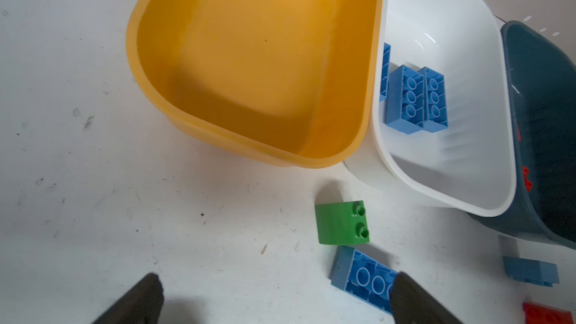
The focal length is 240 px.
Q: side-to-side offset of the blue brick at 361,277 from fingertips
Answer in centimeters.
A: Right by 7.4 cm
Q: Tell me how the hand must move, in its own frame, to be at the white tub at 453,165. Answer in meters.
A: Right by 0.204 m, down by 0.049 m, forward by 0.167 m
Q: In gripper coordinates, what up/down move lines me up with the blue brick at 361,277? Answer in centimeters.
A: Down by 9.1 cm
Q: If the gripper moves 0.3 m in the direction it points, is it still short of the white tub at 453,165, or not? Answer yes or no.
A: No
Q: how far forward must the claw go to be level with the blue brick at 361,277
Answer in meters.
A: 0.070 m
